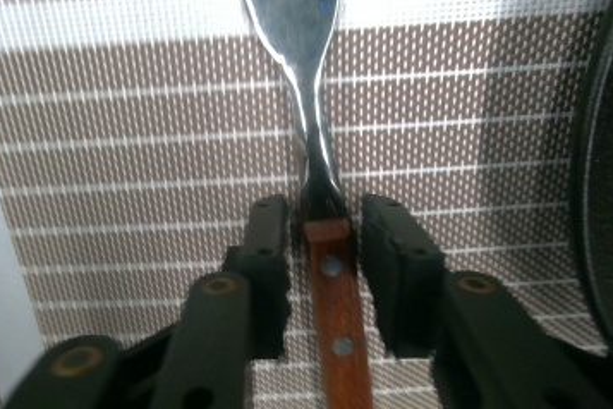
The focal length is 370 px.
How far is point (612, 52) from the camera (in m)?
0.074
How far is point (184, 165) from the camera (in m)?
0.106
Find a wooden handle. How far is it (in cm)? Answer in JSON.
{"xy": [328, 232], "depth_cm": 8.8}
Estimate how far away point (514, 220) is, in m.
0.110
